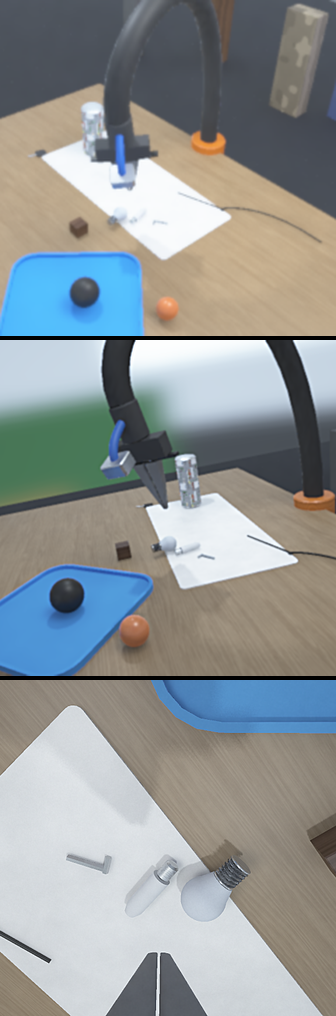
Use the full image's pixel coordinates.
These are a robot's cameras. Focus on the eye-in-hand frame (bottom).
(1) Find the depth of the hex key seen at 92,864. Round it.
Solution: 22 cm.
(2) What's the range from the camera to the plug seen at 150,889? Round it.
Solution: 21 cm.
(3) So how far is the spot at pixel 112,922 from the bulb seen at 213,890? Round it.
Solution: 10 cm.
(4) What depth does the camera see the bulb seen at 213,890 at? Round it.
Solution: 19 cm.
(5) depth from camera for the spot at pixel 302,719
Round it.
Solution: 17 cm.
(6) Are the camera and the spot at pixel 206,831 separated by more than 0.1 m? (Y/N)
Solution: Y.
